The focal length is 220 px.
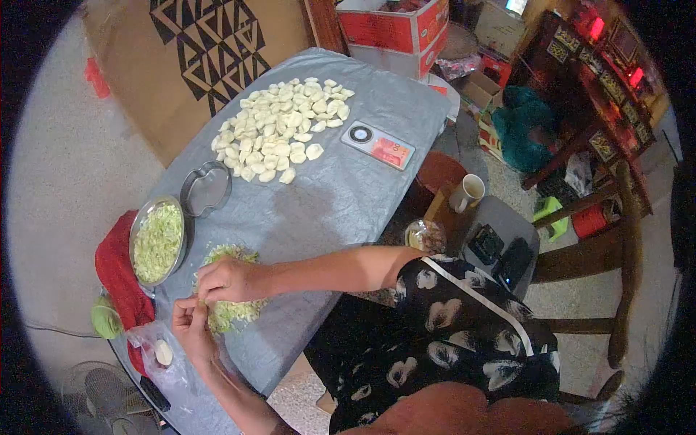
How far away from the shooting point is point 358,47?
0.812 metres

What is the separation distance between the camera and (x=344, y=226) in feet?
1.404

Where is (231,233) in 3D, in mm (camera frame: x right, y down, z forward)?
(-240, 36, 416)

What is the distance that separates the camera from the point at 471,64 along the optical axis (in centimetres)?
93.4

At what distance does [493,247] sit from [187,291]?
0.715 meters

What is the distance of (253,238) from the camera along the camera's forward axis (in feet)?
1.355

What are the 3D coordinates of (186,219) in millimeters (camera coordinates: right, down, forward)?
(-374, 7, 418)

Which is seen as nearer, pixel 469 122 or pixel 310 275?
pixel 310 275

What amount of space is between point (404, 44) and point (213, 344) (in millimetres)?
1087

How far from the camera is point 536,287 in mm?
1082

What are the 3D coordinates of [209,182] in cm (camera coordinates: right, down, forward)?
(-34.0, -8.2, 46.8)

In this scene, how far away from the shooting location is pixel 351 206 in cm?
44.2

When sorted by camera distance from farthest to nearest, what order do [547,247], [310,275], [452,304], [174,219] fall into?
1. [547,247]
2. [174,219]
3. [310,275]
4. [452,304]

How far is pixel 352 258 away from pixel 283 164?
262 millimetres

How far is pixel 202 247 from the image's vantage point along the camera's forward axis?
0.404m

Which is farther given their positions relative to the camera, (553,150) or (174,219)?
(553,150)

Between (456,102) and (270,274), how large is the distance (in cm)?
99.6

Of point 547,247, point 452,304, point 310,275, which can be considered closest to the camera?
point 452,304

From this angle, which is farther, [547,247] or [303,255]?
[547,247]

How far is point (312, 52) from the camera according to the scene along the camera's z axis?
655mm

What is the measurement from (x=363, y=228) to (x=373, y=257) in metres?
0.083

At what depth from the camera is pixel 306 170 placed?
1.540 ft

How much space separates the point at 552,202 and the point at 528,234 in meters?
1.153
